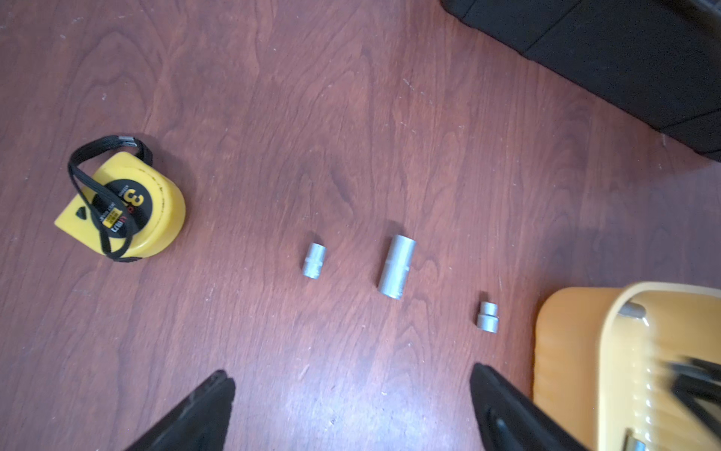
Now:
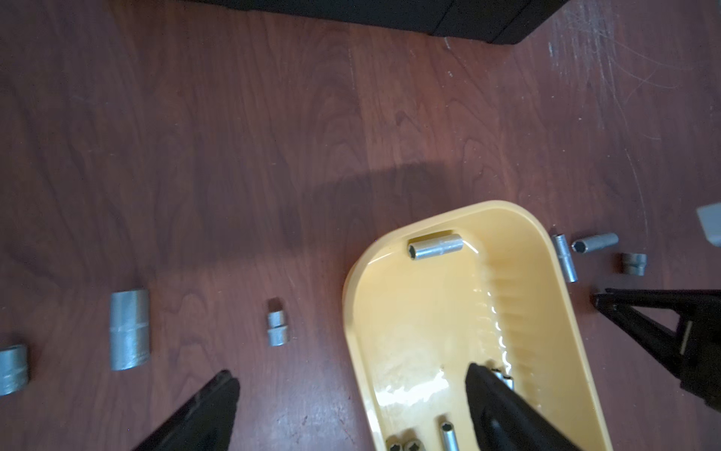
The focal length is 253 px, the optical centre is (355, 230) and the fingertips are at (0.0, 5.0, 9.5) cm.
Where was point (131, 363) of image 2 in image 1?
[394, 295]
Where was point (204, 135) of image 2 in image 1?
[474, 142]
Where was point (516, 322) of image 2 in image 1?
[667, 404]
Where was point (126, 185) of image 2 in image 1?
[415, 158]
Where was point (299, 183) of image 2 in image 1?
[527, 208]
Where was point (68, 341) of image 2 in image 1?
[345, 256]
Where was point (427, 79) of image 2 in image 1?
[641, 164]
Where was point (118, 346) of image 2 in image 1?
[391, 277]
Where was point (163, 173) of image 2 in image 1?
[441, 159]
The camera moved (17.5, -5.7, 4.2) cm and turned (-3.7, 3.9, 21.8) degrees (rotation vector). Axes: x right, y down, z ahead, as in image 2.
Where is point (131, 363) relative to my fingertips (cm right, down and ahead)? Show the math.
Match in image 1: (394, 295)
Lens distortion: small
Without the rotation = (394, 295) rotated by (3.7, -3.9, -21.8) degrees = (394, 262)
Parallax in x = 394 - 131 = 263 px
Pixels from centre = 394 - 355 = 39 px
Depth = (focal length * move right - pixels from centre * move ahead) / parallax = (253 * 17.5 - 39 * 4.2) / 263 = (4427.5 - 163.8) / 263 = 4263.7 / 263 = 16.2 cm
Right of the camera ~ -14.4 cm
Down from the camera ~ 8.0 cm
Offset = (right, down, depth) - fingertips = (-14.4, 8.0, 16.2) - (0.0, 5.0, 9.5) = (-14.4, 3.0, 6.7) cm
Is that point where the fingertips would close? no
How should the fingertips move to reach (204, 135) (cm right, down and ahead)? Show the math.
Match in image 1: (474, 142)
Lens distortion: small
Without the rotation = (474, 142) rotated by (3.7, -3.9, -21.8) degrees = (413, 91)
Parallax in x = 413 - 204 = 209 px
Pixels from centre = 413 - 355 = 58 px
Depth = (focal length * move right - pixels from centre * move ahead) / parallax = (253 * 17.5 - 58 * 4.2) / 209 = (4427.5 - 243.6) / 209 = 4183.9 / 209 = 20.0 cm
Right of the camera ~ -12.0 cm
Down from the camera ~ -7.0 cm
Offset = (right, down, depth) - fingertips = (-12.0, -7.0, 20.0) - (0.0, 5.0, 9.5) = (-12.0, -12.0, 10.5) cm
Is that point where the fingertips would close? no
